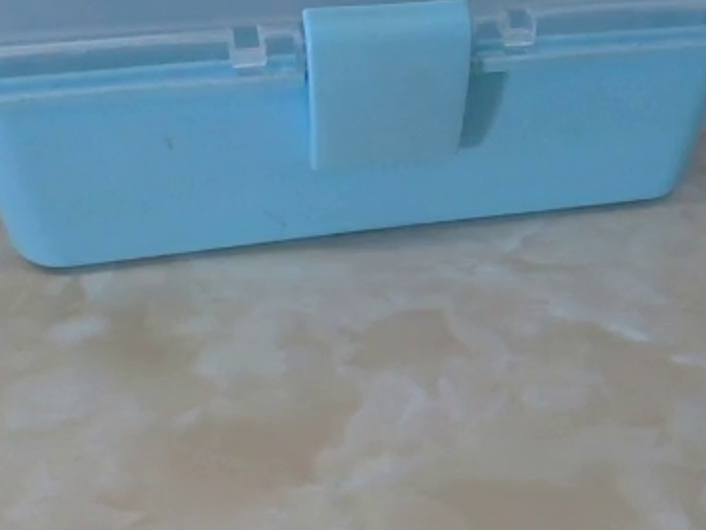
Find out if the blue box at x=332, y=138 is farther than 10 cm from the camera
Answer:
yes
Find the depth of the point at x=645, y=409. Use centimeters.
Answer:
about 22.4 cm
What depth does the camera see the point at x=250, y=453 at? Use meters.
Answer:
about 0.214 m
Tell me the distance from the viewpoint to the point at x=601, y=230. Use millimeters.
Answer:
about 291 mm
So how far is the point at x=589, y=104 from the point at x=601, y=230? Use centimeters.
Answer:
about 5.2 cm
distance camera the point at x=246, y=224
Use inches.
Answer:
about 10.6 in
